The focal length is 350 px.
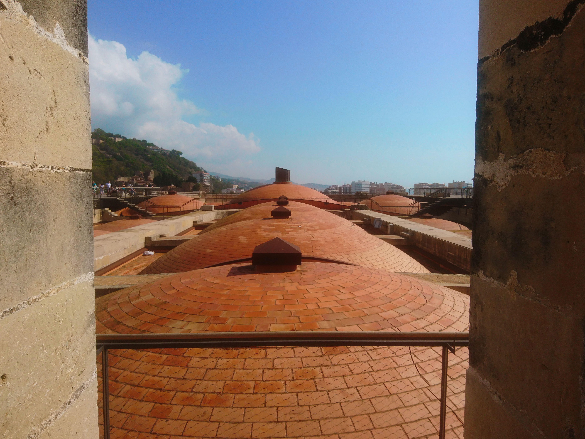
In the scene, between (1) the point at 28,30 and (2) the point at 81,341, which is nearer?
(1) the point at 28,30

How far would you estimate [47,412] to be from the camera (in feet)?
4.65

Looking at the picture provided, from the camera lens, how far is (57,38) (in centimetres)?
145

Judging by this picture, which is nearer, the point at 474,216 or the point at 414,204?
the point at 474,216

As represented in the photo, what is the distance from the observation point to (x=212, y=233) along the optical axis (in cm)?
1117

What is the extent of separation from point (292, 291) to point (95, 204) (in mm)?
26719

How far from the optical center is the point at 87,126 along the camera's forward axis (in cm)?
167

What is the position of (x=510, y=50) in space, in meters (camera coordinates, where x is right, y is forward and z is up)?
(0.93, 1.48, 0.72)

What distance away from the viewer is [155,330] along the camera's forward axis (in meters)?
4.06

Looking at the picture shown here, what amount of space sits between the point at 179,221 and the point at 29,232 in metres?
18.3

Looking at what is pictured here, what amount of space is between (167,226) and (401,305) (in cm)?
1467

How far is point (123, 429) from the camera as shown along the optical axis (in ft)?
9.94

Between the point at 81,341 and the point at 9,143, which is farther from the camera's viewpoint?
the point at 81,341

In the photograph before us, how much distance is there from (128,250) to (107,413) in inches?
486

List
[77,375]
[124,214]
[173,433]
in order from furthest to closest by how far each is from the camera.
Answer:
[124,214] > [173,433] > [77,375]

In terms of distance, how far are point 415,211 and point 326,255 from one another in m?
24.5

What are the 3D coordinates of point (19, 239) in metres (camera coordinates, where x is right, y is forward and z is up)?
(-1.01, 1.27, -0.07)

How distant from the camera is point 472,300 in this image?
5.63 ft

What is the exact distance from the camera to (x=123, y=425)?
3.07m

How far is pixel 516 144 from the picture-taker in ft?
4.73

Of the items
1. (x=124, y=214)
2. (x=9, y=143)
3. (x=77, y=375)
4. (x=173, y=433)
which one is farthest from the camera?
(x=124, y=214)

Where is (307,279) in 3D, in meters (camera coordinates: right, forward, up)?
(0.23, 5.24, -0.92)

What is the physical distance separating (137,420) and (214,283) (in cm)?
225
